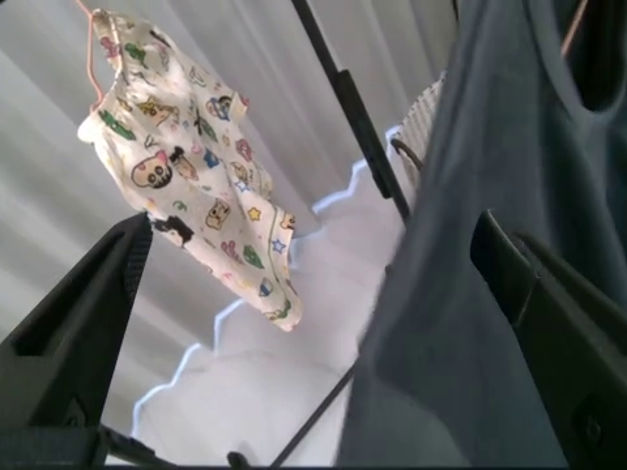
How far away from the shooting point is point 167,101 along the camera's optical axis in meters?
0.531

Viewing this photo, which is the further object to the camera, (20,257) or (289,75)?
(289,75)

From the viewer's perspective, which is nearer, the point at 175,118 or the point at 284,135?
the point at 175,118

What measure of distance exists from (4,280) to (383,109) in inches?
55.30

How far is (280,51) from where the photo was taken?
4.319ft

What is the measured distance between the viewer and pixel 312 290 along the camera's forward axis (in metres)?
1.416

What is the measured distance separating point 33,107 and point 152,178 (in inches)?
29.68

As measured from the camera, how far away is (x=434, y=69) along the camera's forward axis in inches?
72.96

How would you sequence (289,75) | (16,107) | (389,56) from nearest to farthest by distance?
(16,107), (289,75), (389,56)

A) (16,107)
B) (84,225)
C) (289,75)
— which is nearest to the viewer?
(16,107)

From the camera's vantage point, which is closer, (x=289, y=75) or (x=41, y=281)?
(x=41, y=281)

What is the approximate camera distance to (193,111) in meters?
0.584

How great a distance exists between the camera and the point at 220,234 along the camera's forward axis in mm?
557

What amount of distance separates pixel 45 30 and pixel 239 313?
100.7 centimetres

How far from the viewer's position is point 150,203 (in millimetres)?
443

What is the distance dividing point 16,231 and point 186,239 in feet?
2.611

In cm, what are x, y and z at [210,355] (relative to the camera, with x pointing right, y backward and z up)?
(-35.2, -141.4, -41.5)

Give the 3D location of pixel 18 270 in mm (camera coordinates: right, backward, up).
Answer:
(-765, -1027, -94)

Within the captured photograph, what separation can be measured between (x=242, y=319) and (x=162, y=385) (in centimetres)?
35.4

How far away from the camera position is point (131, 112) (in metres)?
0.466

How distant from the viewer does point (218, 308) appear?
4.862ft

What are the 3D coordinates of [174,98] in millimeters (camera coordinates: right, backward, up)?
(-184, -544, 180)

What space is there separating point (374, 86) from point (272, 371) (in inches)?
43.08
